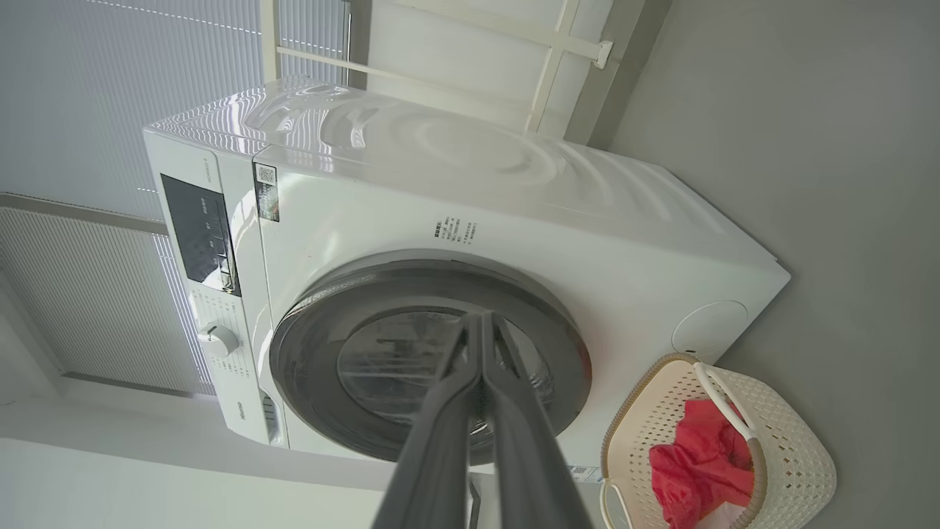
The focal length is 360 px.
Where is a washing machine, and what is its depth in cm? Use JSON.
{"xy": [377, 217], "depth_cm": 41.9}
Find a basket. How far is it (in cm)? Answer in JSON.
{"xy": [794, 469], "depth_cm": 32.9}
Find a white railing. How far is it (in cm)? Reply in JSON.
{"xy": [556, 37], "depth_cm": 102.1}
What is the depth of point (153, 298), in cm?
153.2
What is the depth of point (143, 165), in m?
1.24
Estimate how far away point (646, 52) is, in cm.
96.5
